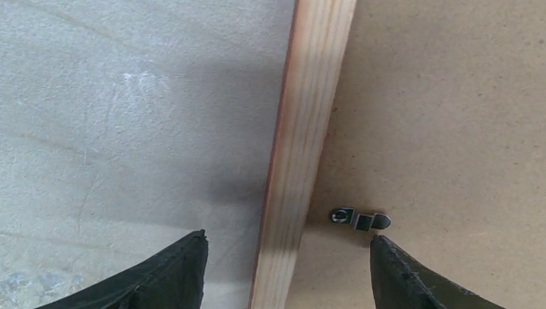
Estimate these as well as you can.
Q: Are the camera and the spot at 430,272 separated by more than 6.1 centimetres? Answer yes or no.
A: yes
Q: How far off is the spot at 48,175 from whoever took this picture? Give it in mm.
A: 147 millimetres or so.
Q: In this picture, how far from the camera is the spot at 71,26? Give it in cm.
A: The depth is 12.0 centimetres.
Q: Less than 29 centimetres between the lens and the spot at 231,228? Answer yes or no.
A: yes
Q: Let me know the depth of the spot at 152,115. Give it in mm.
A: Approximately 134 millimetres.
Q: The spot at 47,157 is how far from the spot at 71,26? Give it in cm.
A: ~4.9 centimetres
